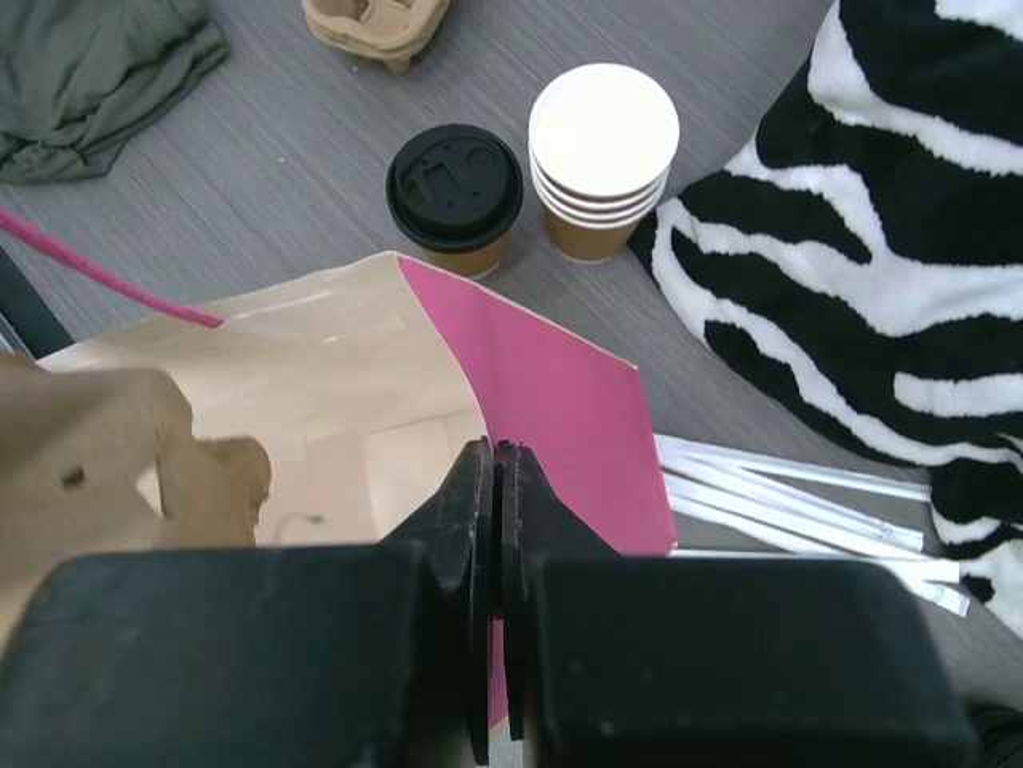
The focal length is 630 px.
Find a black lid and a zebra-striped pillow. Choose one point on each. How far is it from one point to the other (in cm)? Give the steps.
Black lid: pixel (456, 176), depth ≈ 39.3 cm
Zebra-striped pillow: pixel (847, 263), depth ≈ 37.4 cm
Difference across the image ≈ 24.4 cm
Depth difference = 39.3 − 37.4 = 1.9 cm
Total distance = √(difference across the image² + depth difference²) = √(24.4² + 1.9²) = 24.5 cm
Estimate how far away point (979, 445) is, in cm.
38.9
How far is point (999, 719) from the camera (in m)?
0.389
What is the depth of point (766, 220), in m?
0.411
